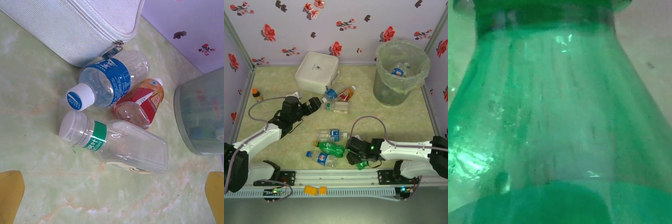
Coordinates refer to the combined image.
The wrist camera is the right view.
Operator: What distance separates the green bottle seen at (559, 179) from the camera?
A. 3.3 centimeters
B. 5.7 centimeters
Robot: B.
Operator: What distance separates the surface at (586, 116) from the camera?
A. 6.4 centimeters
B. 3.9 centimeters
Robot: A.
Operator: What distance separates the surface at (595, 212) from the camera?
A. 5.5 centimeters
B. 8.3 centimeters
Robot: A.
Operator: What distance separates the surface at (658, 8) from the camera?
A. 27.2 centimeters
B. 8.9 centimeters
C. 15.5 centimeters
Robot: B.
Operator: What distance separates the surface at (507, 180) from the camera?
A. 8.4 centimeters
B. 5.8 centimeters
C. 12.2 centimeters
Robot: B.
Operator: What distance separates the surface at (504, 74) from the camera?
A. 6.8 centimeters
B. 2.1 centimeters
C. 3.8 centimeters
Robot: A.
